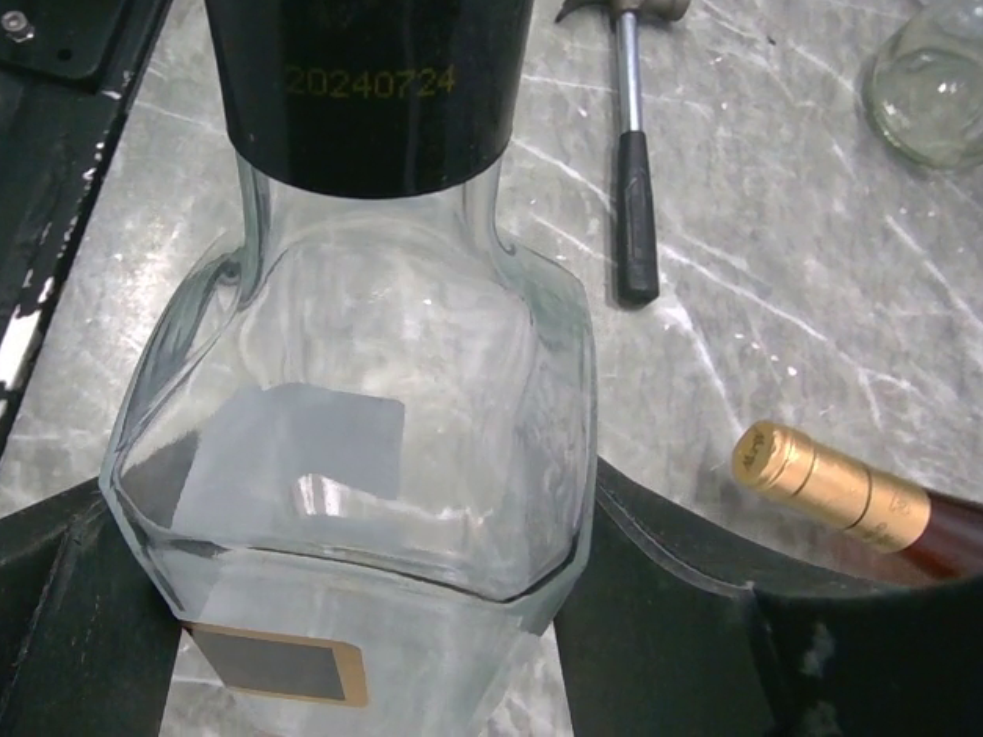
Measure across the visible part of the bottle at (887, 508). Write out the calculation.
Actual size ≈ 2.8 cm
Edge pixels: (873, 547), (899, 478)
Apparent size = √((899 - 873)² + (547 - 478)²) = 74 px
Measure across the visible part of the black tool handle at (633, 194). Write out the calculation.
Actual size ≈ 8.3 cm
Edge pixels: (630, 132), (639, 306)
Apparent size = √((639 - 630)² + (306 - 132)²) = 174 px
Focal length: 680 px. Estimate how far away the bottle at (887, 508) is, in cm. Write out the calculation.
Depth = focal length · actual size / apparent size = 680 · 2.8 / 74 = 25.7 cm
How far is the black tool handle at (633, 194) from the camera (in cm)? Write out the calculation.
Depth = focal length · actual size / apparent size = 680 · 8.3 / 174 = 32.4 cm
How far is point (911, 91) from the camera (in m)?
0.347
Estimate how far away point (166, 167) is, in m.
0.299
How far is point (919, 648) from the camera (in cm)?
4.2
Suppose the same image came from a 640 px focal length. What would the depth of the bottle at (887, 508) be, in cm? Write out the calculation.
Depth = focal length · actual size / apparent size = 640 · 2.8 / 74 = 24.2 cm
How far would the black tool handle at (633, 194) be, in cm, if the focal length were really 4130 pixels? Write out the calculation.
Depth = focal length · actual size / apparent size = 4130 · 8.3 / 174 = 197.0 cm
